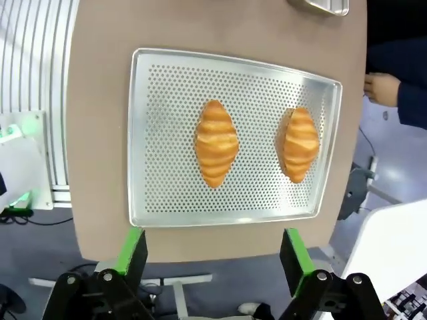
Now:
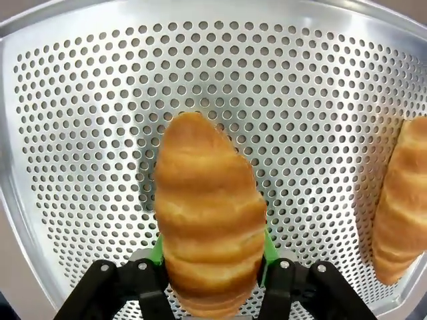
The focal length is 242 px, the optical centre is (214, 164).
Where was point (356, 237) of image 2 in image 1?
[278, 160]
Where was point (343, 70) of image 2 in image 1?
[269, 90]
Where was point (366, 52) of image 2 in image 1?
[279, 84]
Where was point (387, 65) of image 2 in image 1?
[287, 88]
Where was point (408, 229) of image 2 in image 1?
[296, 147]
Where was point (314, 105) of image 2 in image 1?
[258, 101]
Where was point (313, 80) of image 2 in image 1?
[258, 93]
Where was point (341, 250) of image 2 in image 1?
[270, 162]
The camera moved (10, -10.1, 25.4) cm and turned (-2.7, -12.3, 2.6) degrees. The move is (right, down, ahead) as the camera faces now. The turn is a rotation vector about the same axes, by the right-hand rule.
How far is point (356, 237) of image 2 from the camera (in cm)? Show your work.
In image 1: (278, 160)
Lens distortion: too large to triangulate
Estimated depth ≈ 16.6 cm
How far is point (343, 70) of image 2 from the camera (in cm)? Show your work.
In image 1: (269, 90)
Lens distortion: too large to triangulate
Estimated depth ≈ 12.3 cm
